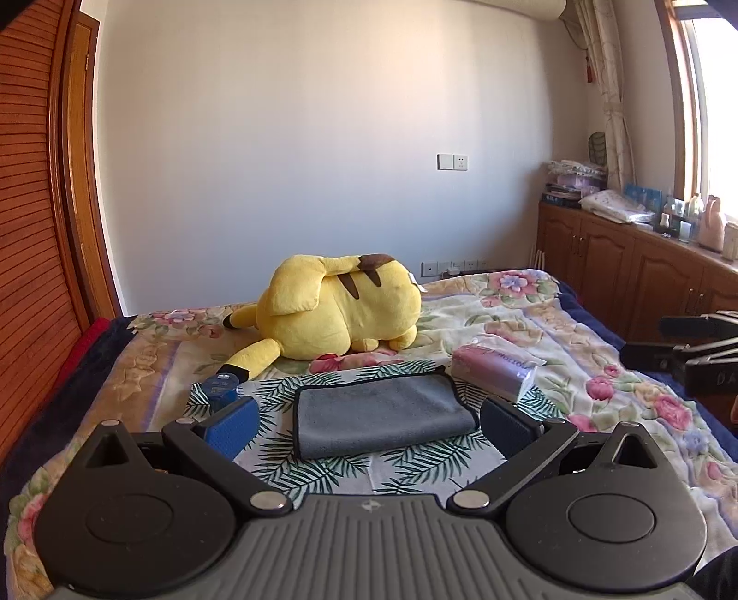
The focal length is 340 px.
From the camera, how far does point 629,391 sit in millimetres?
595

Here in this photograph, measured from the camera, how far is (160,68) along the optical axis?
3.737 feet

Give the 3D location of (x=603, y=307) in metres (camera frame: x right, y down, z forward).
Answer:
(1.147, -0.061, 1.427)

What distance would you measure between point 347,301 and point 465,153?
1.347 meters

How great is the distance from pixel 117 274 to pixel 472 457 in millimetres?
1995

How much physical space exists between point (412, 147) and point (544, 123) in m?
0.863

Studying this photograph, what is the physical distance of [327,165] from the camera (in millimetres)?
1574

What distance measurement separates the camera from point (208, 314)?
977 millimetres

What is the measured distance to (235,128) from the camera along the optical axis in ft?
4.584

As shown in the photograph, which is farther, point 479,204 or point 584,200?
point 479,204

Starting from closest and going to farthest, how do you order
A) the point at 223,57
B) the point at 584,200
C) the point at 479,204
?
the point at 223,57 < the point at 584,200 < the point at 479,204

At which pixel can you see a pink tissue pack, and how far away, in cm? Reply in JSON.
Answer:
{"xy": [493, 371], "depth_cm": 60.4}

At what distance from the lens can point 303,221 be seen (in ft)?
5.513

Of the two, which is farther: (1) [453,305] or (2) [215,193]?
(2) [215,193]

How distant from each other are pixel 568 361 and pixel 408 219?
124.9cm

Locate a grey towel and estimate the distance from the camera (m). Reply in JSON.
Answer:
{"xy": [382, 415], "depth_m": 0.559}

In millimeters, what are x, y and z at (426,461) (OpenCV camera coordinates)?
(80, 212, 477)

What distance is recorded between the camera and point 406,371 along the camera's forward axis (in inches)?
27.63

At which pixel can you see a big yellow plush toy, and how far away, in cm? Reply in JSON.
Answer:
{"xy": [336, 311], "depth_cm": 76.7}

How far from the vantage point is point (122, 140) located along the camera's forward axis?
125.8cm
